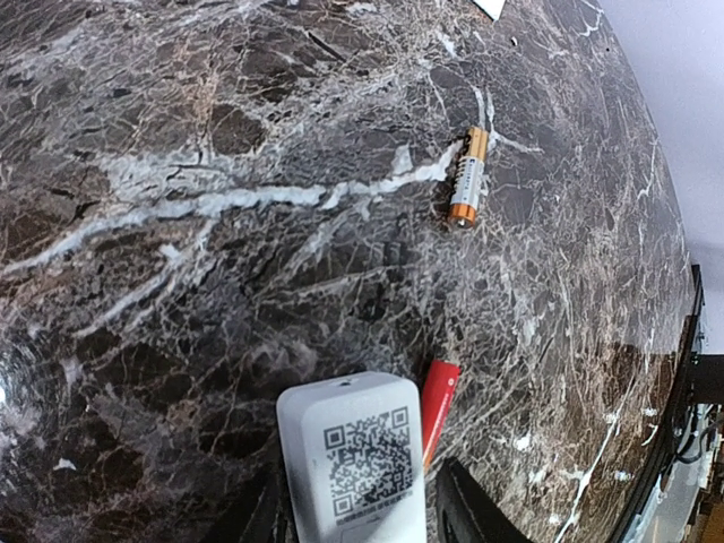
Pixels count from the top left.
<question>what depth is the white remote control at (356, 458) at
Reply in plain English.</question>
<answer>89 mm from the camera.</answer>
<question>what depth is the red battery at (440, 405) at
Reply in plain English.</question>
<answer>121 mm from the camera.</answer>
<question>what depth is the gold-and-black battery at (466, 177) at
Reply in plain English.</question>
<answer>138 mm from the camera.</answer>
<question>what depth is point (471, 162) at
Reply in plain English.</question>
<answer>140 mm from the camera.</answer>
